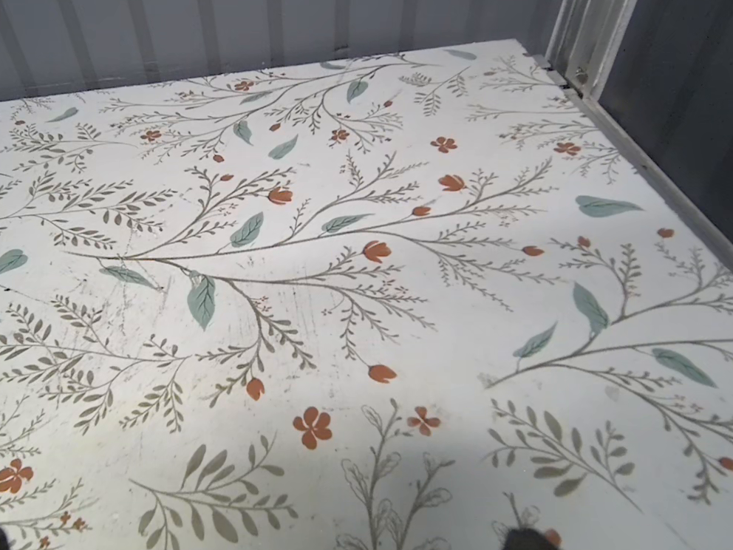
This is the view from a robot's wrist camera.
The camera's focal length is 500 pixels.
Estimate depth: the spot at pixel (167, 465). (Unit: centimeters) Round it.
19 cm.
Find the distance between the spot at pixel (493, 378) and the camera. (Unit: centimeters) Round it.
24 cm.
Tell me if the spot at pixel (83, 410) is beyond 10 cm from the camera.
Yes.
